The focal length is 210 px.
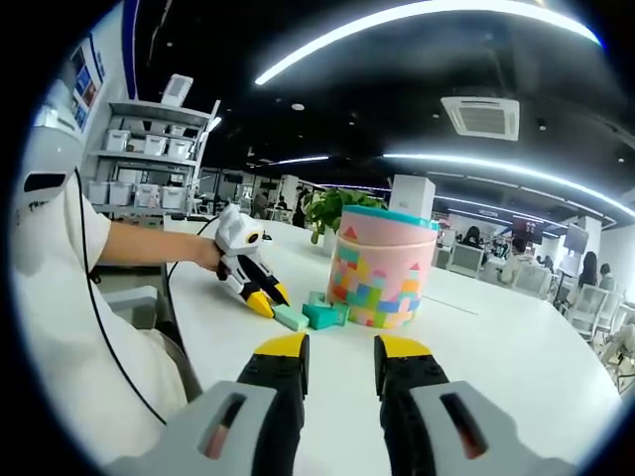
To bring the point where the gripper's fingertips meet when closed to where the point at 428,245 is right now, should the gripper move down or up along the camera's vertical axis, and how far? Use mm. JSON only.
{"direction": "up", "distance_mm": 49}

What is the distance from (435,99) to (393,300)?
282.0 cm

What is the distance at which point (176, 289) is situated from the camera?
30.8cm

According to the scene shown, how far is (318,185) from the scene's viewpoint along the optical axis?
5.513m

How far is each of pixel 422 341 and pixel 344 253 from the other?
0.213 m

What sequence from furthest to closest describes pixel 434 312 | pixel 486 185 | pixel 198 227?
pixel 486 185 → pixel 198 227 → pixel 434 312

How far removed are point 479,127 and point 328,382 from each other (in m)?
3.049

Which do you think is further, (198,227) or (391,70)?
(391,70)

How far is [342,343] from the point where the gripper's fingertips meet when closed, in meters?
0.182

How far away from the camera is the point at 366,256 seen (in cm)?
34.0

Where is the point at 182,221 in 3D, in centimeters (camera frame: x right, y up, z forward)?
(-92.7, 12.5, 102.5)

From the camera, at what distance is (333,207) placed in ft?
2.538

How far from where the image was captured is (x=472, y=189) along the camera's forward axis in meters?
4.840

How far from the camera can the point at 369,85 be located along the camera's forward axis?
7.001 feet

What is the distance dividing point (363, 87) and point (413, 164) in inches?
112.18

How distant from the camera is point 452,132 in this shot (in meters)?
2.597

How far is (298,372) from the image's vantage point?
0.069 meters

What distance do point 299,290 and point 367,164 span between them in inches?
209.31

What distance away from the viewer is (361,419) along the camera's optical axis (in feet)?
0.474

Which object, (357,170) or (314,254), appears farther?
(357,170)

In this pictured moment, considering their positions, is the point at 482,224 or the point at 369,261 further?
the point at 482,224

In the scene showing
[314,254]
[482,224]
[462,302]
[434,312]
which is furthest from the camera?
[482,224]

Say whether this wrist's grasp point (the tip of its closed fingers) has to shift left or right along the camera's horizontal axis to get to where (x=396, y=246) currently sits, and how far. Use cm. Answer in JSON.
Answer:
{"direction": "right", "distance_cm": 8.9}

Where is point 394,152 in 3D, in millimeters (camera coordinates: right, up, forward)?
(1335, 1972, 4142)

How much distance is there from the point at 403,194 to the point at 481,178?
2.181 metres

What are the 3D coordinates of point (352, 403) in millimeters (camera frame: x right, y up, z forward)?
(20, -167, 168)

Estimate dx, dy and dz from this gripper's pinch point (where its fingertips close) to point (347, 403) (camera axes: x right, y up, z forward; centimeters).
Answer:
(0.3, -11.1, 3.9)
